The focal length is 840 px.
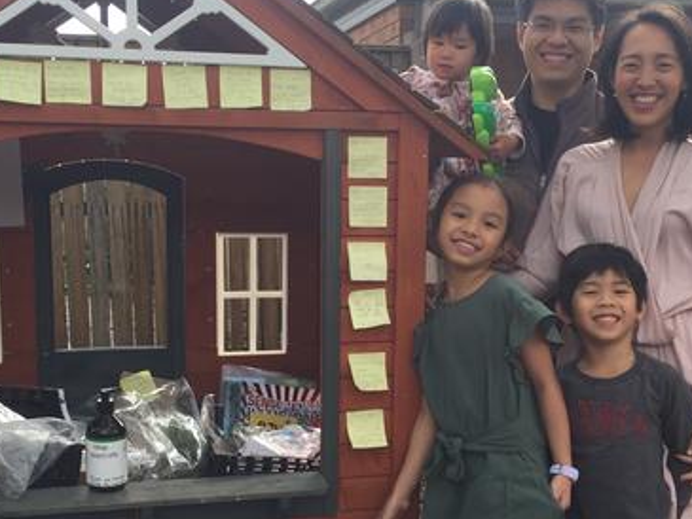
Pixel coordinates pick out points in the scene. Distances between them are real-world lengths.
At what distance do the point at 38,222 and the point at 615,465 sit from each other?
7.01 ft

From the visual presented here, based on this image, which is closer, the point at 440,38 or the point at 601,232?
the point at 601,232

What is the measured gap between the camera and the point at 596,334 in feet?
6.82

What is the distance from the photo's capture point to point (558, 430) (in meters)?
2.10

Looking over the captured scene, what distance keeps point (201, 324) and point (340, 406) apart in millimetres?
1095

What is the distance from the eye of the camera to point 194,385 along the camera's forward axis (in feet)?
10.9

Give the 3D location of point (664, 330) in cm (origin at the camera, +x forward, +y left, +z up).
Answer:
(211, -81, -18)

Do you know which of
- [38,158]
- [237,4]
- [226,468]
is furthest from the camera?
[38,158]

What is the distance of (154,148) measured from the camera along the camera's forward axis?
309cm

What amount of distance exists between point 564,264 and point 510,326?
228 millimetres

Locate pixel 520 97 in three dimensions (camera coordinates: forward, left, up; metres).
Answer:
(2.77, -0.58, 0.54)

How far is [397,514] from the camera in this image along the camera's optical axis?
7.66 ft

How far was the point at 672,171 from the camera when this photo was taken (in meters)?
2.14

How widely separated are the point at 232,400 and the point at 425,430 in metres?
0.95

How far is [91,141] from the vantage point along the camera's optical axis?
10.1 feet

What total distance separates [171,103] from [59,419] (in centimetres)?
109

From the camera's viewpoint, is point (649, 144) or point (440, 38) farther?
point (440, 38)

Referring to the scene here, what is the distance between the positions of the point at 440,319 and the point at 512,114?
794 mm

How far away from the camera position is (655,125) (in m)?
2.19

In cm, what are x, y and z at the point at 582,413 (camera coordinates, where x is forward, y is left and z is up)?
(213, -60, -39)

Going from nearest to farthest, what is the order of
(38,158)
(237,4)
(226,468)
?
1. (237,4)
2. (226,468)
3. (38,158)

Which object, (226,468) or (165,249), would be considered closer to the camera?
(226,468)

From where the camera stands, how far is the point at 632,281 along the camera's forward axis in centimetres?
204
